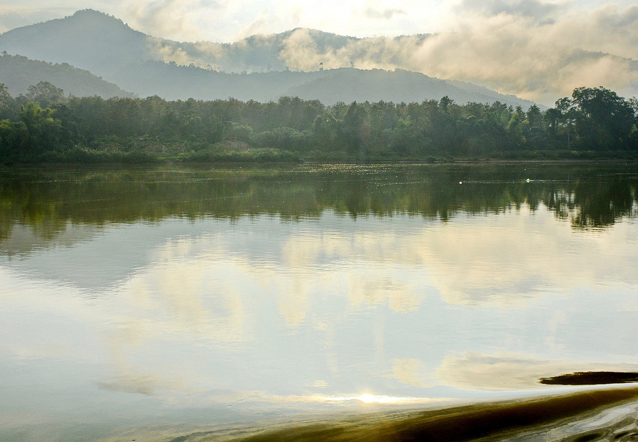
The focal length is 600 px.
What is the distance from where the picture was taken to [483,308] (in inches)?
329

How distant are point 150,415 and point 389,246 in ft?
28.0

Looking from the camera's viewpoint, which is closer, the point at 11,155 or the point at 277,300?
the point at 277,300

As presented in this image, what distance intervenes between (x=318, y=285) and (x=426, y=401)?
4.37m

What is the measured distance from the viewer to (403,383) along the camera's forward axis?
19.2ft

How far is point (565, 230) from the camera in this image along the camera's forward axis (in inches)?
612

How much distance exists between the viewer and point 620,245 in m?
13.2

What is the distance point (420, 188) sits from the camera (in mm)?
30718

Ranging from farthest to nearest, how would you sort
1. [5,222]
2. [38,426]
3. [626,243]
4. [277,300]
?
[5,222] → [626,243] → [277,300] → [38,426]

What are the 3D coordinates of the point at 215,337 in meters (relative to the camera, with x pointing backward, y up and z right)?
(-7.20, -1.39, -1.22)

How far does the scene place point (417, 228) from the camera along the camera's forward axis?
15815 mm

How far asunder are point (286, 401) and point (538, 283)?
5773 millimetres

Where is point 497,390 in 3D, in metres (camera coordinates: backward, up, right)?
(-5.73, -1.62, 1.71)

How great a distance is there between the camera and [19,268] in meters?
11.1

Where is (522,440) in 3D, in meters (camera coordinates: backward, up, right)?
(-4.71, -1.72, 1.60)

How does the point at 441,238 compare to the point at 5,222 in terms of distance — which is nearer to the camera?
the point at 441,238

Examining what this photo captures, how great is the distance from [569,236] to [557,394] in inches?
393

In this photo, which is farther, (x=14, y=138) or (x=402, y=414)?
(x=14, y=138)

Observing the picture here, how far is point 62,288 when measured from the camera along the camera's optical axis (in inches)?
379

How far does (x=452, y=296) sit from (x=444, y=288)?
0.47 meters

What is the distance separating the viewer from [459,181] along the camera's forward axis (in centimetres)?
3730

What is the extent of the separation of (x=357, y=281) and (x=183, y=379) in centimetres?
434

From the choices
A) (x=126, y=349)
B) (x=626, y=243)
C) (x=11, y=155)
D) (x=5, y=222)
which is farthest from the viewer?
(x=11, y=155)
